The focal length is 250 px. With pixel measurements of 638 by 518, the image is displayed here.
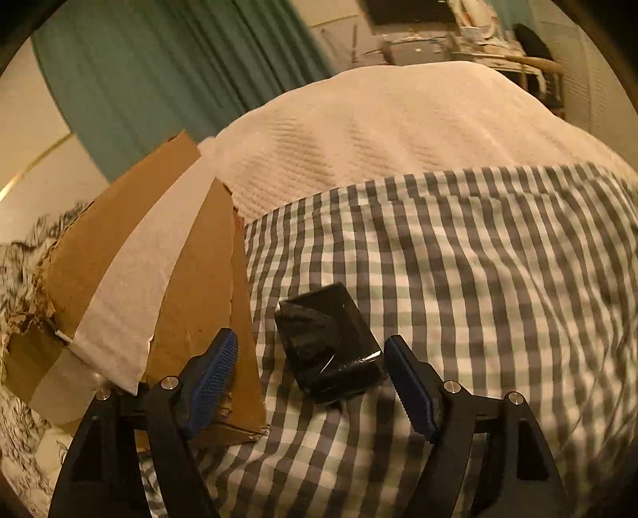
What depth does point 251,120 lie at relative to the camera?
1.365 ft

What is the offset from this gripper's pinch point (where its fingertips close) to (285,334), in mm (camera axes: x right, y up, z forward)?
(-15, -1, 9)

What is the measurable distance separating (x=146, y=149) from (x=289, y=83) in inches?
57.33

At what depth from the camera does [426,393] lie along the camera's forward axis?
0.230ft

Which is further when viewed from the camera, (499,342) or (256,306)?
(256,306)

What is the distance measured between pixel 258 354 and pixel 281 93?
2414mm

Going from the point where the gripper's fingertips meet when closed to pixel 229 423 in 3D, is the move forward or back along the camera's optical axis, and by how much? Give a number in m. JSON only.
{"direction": "back", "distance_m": 0.024}

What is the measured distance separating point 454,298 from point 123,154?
4.756 feet

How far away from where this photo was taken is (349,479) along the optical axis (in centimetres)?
9.8

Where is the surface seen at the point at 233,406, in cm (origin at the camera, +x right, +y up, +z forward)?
(-4.2, -7.3, 11.5)

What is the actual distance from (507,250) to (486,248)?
1.8cm

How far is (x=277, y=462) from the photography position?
11.8 centimetres

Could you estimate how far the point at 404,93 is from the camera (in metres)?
0.288

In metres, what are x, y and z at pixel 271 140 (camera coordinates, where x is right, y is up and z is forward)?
(-0.061, 0.205, 0.340)

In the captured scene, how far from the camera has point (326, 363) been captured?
0.400 feet

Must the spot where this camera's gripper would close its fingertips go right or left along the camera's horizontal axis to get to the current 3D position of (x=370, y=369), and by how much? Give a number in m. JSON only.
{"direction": "right", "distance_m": 0.031}

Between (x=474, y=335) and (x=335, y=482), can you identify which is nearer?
(x=335, y=482)

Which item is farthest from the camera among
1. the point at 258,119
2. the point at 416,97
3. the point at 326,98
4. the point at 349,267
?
the point at 258,119

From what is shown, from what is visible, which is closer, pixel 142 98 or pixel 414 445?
pixel 414 445

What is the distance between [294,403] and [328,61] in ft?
7.681

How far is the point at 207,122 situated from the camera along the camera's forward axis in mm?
1555

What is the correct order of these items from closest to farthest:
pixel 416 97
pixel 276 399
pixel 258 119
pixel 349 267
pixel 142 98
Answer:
pixel 276 399 → pixel 349 267 → pixel 416 97 → pixel 258 119 → pixel 142 98

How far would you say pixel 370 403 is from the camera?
125 mm

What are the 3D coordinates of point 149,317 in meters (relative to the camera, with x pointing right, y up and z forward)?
(-0.074, -0.021, 0.093)

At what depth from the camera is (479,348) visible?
11.5cm

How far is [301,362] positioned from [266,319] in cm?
7.8

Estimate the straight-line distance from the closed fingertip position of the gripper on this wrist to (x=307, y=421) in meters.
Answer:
0.057
